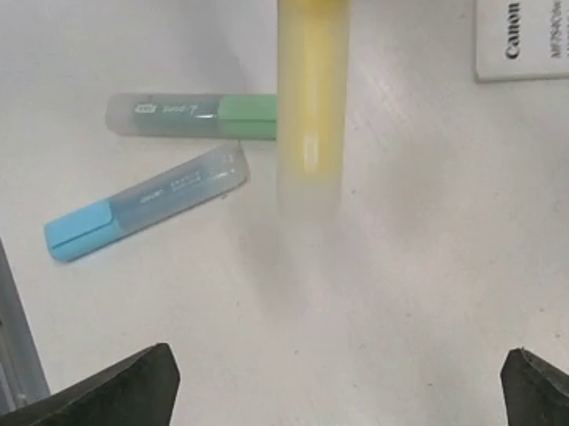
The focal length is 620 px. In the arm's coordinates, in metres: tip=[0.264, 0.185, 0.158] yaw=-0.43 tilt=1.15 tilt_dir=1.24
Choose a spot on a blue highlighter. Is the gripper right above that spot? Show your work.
Blue highlighter: pixel (215, 173)
Where the gripper would land: (416, 408)
Offset right in the image ≈ -0.105 m
Offset up in the image ≈ 0.123 m
Image right, in the arm's axes = (cos(yaw), sin(yaw)) = (cos(-0.43), sin(-0.43)) = (0.909, -0.417)
Image up, in the arm's axes = (-sin(yaw), cos(yaw)) = (0.417, 0.909)
Move = offset right × image right + offset up × image up = -0.105 × (0.909, -0.417) + 0.123 × (0.417, 0.909) = (-0.044, 0.156) m
New position = tip + move = (0.264, 0.185) + (-0.044, 0.156) = (0.220, 0.341) m
Distance to move = √((-0.044)² + 0.156²) = 0.162 m
Lined up (within 0.02 m)? 0.162 ≥ 0.02, so no
